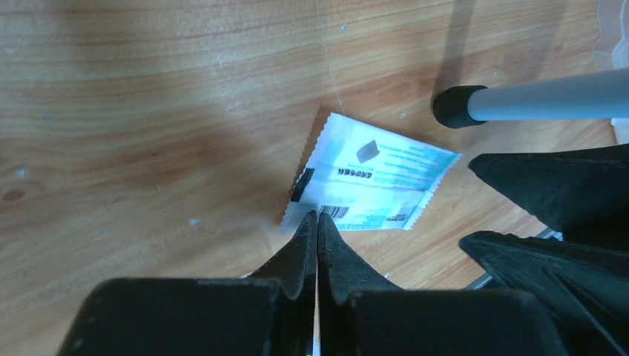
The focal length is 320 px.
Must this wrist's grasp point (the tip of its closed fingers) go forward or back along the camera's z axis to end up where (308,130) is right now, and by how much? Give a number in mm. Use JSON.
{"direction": "back", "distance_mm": 22}

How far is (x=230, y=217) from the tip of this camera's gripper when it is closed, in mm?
41

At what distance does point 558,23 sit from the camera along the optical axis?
186mm

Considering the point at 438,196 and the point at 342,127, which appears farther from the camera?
the point at 438,196

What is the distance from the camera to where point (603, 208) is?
179 millimetres

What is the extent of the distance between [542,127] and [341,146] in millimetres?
202

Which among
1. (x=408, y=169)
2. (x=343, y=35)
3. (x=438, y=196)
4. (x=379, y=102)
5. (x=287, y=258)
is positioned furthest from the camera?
(x=438, y=196)

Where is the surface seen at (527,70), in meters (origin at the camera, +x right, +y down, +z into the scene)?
(0.127, -0.068, 0.194)

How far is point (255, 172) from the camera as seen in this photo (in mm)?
124

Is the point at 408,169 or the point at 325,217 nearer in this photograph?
the point at 325,217

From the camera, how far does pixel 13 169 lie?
8.2 centimetres

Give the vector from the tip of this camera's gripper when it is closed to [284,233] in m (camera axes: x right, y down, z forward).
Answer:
(-0.015, 0.007, 0.001)

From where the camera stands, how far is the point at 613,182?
0.167 m

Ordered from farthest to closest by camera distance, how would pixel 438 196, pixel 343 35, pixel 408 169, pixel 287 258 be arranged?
pixel 438 196 > pixel 408 169 > pixel 343 35 > pixel 287 258

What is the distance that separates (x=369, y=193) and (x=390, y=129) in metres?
0.034

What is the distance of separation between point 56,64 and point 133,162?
0.031 m

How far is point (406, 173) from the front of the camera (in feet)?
0.569

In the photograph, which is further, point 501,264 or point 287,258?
point 501,264

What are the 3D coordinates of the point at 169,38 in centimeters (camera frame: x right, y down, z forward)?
(-4.1, -3.9, 8.6)

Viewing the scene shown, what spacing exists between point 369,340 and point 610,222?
0.718 ft

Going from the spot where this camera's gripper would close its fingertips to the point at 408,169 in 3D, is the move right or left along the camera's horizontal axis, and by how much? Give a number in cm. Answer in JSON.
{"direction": "right", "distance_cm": 4.9}

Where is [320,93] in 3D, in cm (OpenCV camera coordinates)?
(0.0, -3.3, 12.1)

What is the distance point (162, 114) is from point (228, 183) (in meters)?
0.035

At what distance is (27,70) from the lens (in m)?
0.074

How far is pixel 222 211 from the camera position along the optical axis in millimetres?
125

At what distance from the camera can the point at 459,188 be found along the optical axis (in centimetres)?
22.5

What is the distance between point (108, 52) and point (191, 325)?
0.260 ft
